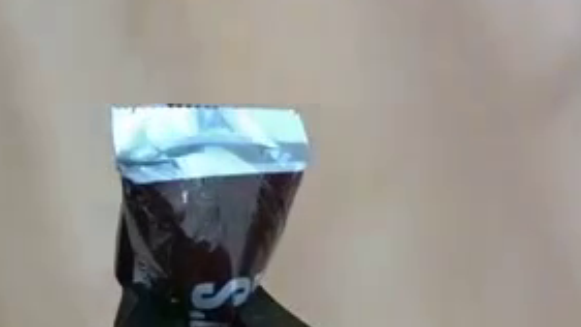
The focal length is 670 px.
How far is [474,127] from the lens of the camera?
0.193 m

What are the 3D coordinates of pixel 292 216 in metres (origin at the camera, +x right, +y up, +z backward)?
(0.000, -0.015, -0.188)

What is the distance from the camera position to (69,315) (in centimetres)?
18.1

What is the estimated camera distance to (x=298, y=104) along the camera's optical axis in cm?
19.1

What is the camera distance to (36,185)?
0.603 ft

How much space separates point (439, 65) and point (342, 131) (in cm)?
3.1

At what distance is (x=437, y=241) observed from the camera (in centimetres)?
19.0

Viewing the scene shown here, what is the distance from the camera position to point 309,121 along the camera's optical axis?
19.1cm

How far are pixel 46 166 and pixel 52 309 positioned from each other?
41mm

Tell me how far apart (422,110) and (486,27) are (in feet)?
0.090

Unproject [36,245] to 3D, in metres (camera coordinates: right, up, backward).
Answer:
(-0.072, -0.023, -0.182)

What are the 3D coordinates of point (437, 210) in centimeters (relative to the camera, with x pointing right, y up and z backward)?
(3.8, -1.3, -19.1)

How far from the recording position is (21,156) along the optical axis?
0.184m

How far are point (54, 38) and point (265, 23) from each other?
2.38 inches

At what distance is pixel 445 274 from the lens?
189 millimetres

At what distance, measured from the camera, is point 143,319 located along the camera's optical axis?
87 millimetres

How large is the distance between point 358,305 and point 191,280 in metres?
0.104

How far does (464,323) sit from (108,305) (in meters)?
0.096
